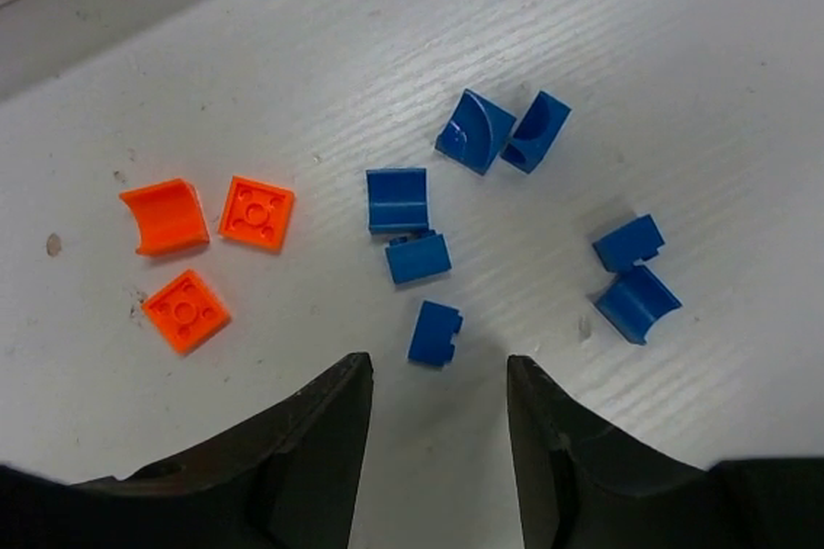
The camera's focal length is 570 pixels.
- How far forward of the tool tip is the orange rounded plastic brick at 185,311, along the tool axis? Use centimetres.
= 1.1
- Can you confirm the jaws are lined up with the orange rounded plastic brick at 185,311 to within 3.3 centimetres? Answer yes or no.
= no
